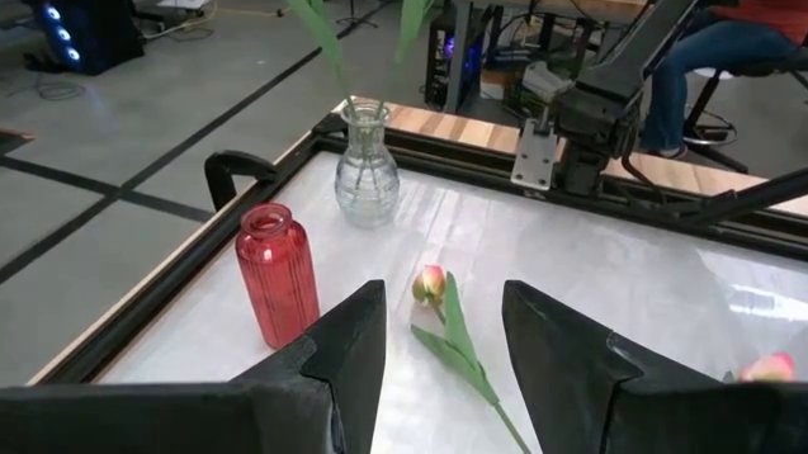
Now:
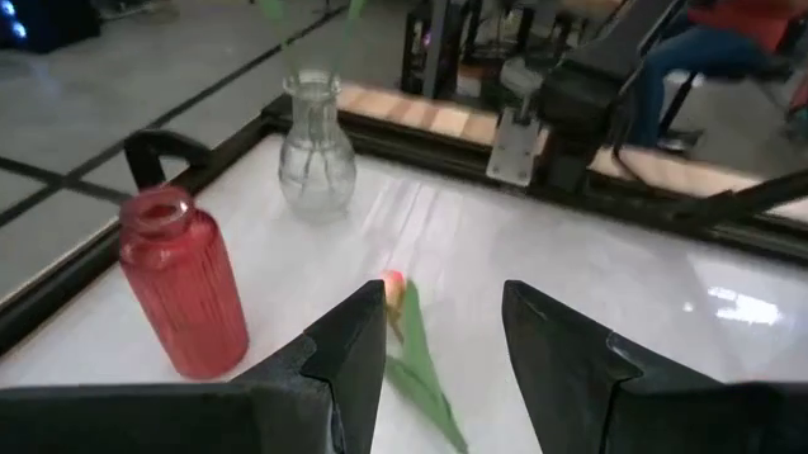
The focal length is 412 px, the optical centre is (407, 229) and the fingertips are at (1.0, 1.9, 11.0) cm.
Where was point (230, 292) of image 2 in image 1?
[311, 283]
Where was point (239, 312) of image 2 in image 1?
[315, 299]
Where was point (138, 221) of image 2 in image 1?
[252, 228]
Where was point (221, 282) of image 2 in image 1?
[305, 275]
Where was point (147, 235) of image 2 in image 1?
[257, 239]
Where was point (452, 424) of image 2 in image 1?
[487, 386]
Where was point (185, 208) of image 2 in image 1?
[285, 220]
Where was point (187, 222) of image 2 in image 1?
[285, 229]
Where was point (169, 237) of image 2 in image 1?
[272, 241]
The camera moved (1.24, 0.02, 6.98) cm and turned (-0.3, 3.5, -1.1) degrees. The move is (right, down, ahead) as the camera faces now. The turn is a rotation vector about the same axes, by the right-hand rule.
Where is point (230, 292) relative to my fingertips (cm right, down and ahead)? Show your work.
Same point in image 1: (311, 283)
Lens distortion: small
Corrected for the turn = (311, 283) rotated by (0.3, -3.5, 1.1) degrees = (283, 280)
Disparity in x = 283 - 230 = 53 px
Pixels from centre = 283 - 407 = -124 px
Depth = (focal length * move right - pixels from centre * move ahead) / disparity = (412 * 1.24 - (-124) * 6.98) / 53 = (510.88 - (-865.52)) / 53 = 1376.4 / 53 = 26.0 cm
Right of the camera = (x - centre x) * depth / focal length = (230 - 407) * 26.0 / 412 = -11.2 cm
Down from the camera = (y - centre y) * depth / focal length = (292 - 229) * 26.0 / 412 = 4.0 cm
From the fingertips = (right, down, depth) - fingertips = (-11.2, 4.0, 26.0) - (1.0, 1.9, 11.0) = (-12.2, 2.1, 15.0) cm
Would the fingertips close on that exact spot? no
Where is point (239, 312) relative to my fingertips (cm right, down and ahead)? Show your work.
Same point in image 1: (315, 299)
Lens distortion: small
Corrected for the turn = (315, 299) rotated by (0.3, -3.5, 1.1) degrees = (287, 296)
Disparity in x = 287 - 239 = 48 px
Pixels from centre = 287 - 407 = -120 px
Depth = (focal length * move right - pixels from centre * move ahead) / disparity = (412 * 1.24 - (-120) * 6.98) / 48 = (510.88 - (-837.6)) / 48 = 1348.48 / 48 = 28.1 cm
Right of the camera = (x - centre x) * depth / focal length = (239 - 407) * 28.1 / 412 = -11.5 cm
Down from the camera = (y - centre y) * depth / focal length = (312 - 229) * 28.1 / 412 = 5.7 cm
From the fingertips = (right, down, depth) - fingertips = (-11.5, 5.7, 28.1) - (1.0, 1.9, 11.0) = (-12.5, 3.8, 17.1) cm
Would the fingertips close on that exact spot? no
